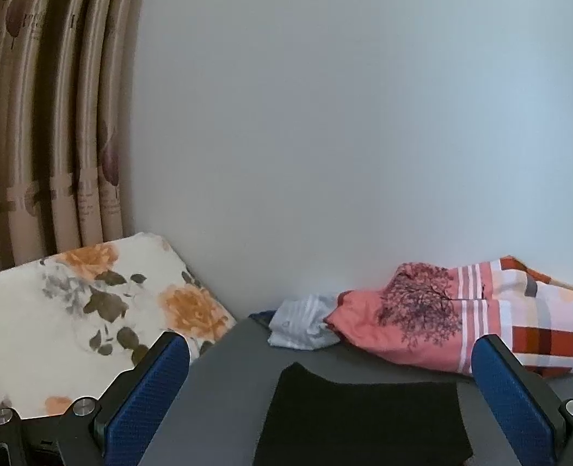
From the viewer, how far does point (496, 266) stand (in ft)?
1.957

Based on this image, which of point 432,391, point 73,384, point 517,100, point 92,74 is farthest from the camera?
point 92,74

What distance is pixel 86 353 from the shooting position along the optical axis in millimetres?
456

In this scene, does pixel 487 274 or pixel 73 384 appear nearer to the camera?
pixel 73 384

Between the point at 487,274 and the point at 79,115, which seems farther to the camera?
the point at 79,115

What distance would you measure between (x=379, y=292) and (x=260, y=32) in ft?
2.216

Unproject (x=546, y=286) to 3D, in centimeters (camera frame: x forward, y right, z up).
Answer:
(54.5, 54.5, -11.5)

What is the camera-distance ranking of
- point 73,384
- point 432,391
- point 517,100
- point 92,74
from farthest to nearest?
point 92,74 → point 517,100 → point 432,391 → point 73,384

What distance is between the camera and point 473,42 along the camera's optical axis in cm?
54.9

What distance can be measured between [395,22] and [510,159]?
390 millimetres

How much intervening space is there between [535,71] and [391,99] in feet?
1.129

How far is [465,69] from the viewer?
0.571m

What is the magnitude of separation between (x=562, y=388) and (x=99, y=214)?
1.161m

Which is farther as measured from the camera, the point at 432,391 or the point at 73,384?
the point at 432,391

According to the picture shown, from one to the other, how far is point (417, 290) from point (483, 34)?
577 mm

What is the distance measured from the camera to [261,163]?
767 millimetres

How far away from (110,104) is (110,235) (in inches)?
14.42

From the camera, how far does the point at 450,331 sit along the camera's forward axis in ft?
1.743

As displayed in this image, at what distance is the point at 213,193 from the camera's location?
2.706 ft

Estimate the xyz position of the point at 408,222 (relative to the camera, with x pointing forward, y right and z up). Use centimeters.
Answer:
(68.0, 25.9, 2.2)

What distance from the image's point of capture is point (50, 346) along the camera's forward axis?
416 millimetres

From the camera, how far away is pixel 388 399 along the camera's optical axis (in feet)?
1.584

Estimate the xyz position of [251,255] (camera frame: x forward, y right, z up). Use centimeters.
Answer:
(82.0, -8.6, -5.4)
